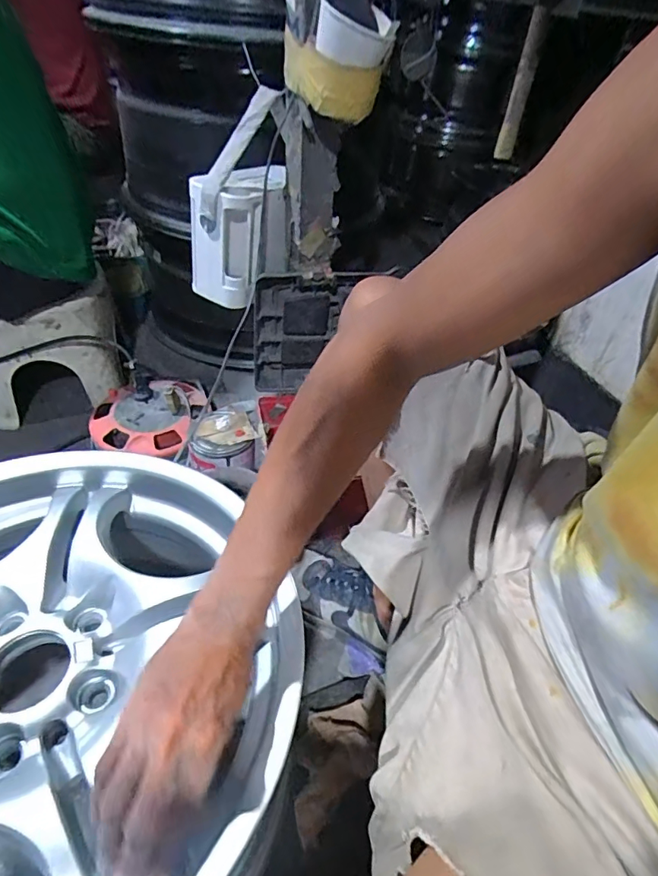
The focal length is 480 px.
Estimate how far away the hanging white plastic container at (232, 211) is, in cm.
66.5
